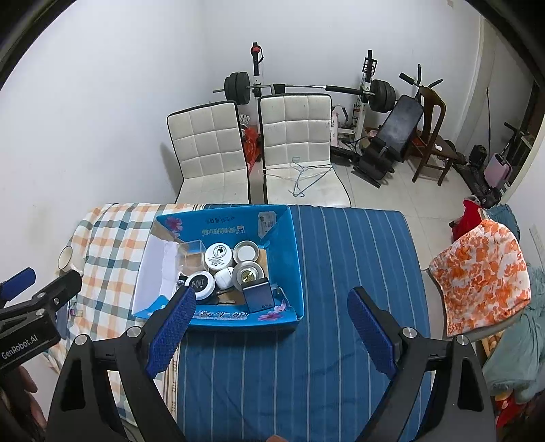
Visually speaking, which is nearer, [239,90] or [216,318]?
[216,318]

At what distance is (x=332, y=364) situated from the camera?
0.36 metres

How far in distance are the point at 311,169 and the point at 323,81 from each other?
1259mm

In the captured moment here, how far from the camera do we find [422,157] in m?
1.51

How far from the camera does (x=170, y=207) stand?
0.64 metres

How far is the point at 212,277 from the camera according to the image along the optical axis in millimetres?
456

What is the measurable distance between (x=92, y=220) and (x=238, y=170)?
84.4 centimetres

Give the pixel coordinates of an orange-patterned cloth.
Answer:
[477, 275]

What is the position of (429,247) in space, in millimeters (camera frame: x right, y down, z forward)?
(1236, 128, 1285)

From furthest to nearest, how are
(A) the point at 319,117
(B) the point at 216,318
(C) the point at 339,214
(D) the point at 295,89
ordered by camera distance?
(D) the point at 295,89 > (A) the point at 319,117 > (C) the point at 339,214 > (B) the point at 216,318

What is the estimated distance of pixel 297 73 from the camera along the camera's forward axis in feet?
5.24

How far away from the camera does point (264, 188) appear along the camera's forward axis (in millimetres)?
1100

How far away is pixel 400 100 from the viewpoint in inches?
52.96

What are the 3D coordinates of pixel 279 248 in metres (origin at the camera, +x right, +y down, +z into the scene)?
(0.022, 0.038, 0.470)

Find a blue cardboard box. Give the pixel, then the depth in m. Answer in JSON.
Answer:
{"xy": [289, 258], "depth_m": 0.416}

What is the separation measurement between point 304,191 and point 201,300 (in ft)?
2.58

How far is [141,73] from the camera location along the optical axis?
73.8 cm

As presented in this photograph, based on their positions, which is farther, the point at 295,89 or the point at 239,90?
the point at 295,89

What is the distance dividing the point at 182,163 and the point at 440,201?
7.368 ft

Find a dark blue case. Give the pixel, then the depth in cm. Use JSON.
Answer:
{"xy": [259, 295], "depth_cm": 39.0}
